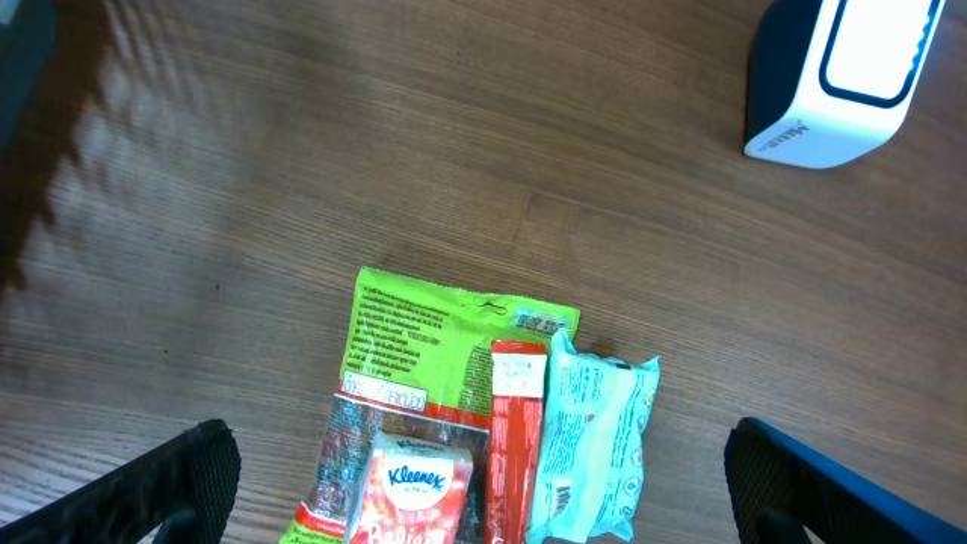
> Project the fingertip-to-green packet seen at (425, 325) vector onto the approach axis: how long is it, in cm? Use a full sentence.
The along-axis distance from the fingertips to the green packet seen at (425, 325) works out to 17 cm.
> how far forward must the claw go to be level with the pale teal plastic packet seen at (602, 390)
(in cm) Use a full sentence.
The axial distance from the jaws to the pale teal plastic packet seen at (602, 390) is 16 cm.
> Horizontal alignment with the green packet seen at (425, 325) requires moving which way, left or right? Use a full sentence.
Relative to the gripper, the green packet seen at (425, 325) is on the left.
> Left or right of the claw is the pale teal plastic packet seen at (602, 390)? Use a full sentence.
Aligning the TCP with the pale teal plastic packet seen at (602, 390) requires a shift to the right.
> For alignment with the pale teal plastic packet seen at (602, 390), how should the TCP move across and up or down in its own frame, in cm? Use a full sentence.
To line the gripper up with the pale teal plastic packet seen at (602, 390) in its own frame, it should move 7 cm right and 12 cm down.
